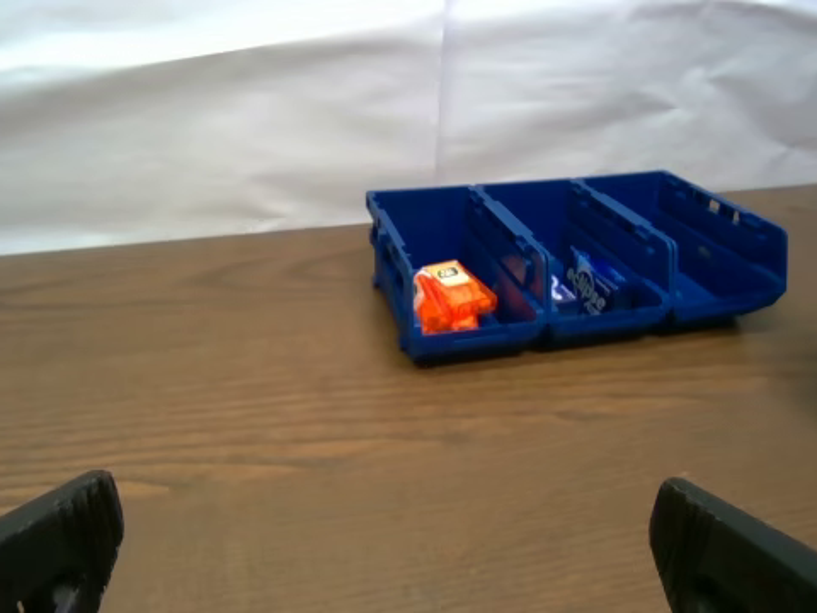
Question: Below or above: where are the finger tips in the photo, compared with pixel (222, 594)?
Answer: above

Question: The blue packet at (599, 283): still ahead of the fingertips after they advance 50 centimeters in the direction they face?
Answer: nope

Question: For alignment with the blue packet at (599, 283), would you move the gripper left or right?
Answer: right

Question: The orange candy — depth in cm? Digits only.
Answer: 40.8

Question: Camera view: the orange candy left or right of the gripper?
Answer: right

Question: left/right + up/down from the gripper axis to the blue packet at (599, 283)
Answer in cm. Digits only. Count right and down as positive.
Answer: 15.7, 10.4

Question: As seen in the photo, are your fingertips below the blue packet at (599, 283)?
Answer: yep

